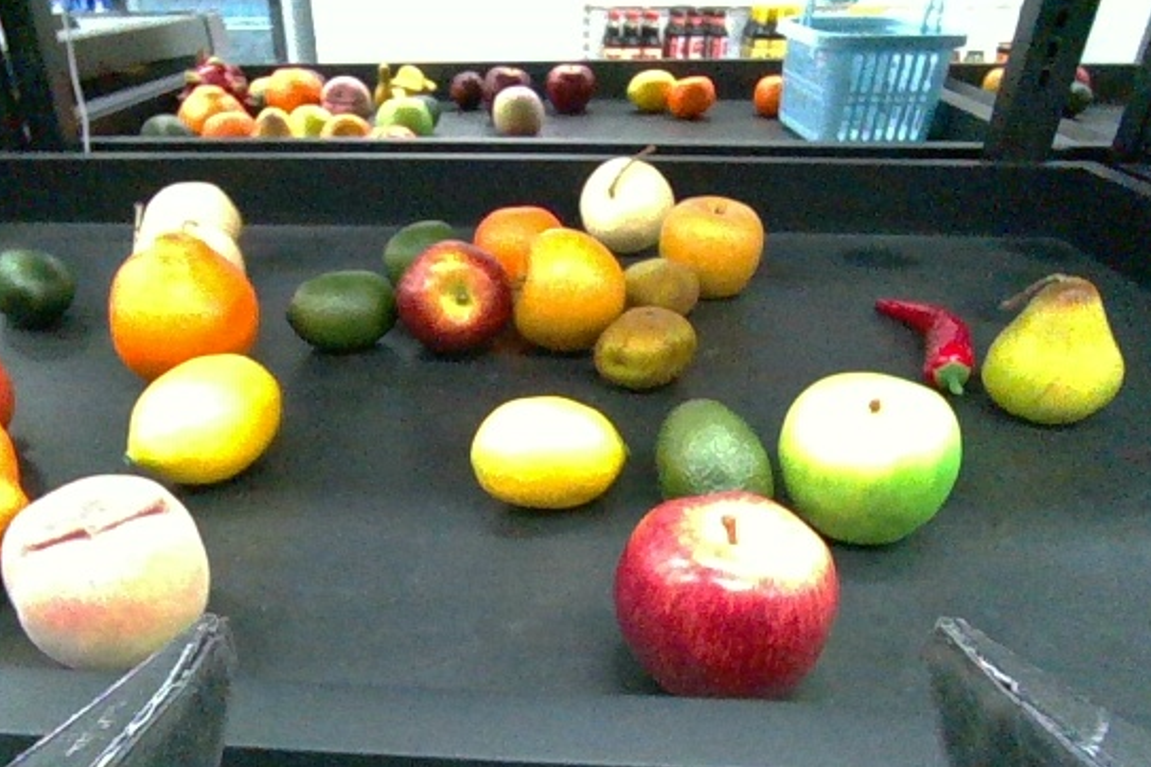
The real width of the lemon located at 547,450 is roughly 8.3 centimetres.
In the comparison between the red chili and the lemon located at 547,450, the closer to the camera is the lemon.
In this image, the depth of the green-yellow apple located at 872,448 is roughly 39.7 centimetres.
